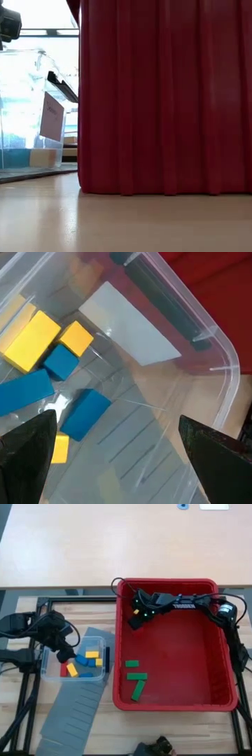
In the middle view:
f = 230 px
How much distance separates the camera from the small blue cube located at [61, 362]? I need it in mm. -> Around 258 mm
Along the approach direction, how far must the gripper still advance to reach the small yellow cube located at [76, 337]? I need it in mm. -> Around 174 mm
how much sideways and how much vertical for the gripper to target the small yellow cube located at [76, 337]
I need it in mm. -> 33 mm left and 11 mm up
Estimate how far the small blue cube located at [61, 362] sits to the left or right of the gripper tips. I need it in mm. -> 49 mm left
